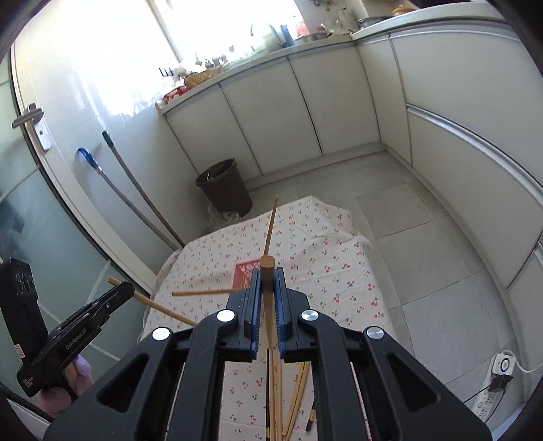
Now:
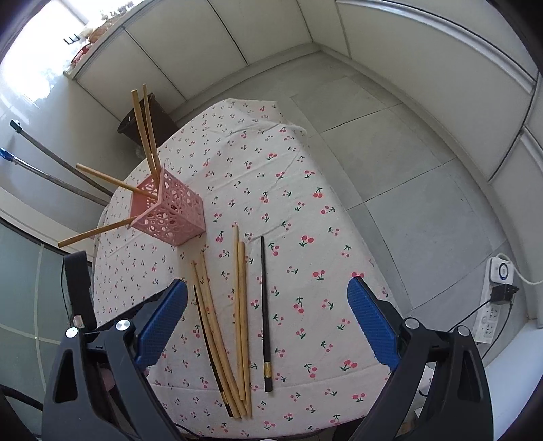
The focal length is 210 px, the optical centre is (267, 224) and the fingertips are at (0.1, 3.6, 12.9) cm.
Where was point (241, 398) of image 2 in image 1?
[283, 434]
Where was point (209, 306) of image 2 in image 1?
[278, 366]
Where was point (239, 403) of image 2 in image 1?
[280, 437]
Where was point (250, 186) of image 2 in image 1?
[326, 287]
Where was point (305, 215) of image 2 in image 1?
[363, 316]
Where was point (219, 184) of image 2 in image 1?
[301, 278]
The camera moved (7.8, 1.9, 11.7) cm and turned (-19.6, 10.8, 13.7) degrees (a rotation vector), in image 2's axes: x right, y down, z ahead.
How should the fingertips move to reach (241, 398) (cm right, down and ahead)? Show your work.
Same point in image 1: (283, 434)
Lens distortion: too large to triangulate
Depth: about 19.0 cm
Right of the camera: about -3.2 cm
Down from the camera: about 21.5 cm
Offset = (right, down, depth) - fingertips = (-3.2, 21.5, 19.0) - (0.1, 3.6, 12.9) = (-3.3, 17.9, 6.1) cm
Between the fingers? no
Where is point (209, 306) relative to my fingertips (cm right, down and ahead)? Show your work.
Same point in image 1: (278, 366)
Lens distortion: too large to triangulate
Depth: about 26.0 cm
Right of the camera: about -7.8 cm
Down from the camera: about 11.1 cm
Offset = (right, down, depth) - fingertips = (-7.8, 11.1, 26.0) - (0.1, 3.6, 12.9) = (-7.9, 7.5, 13.1) cm
Between the fingers? no
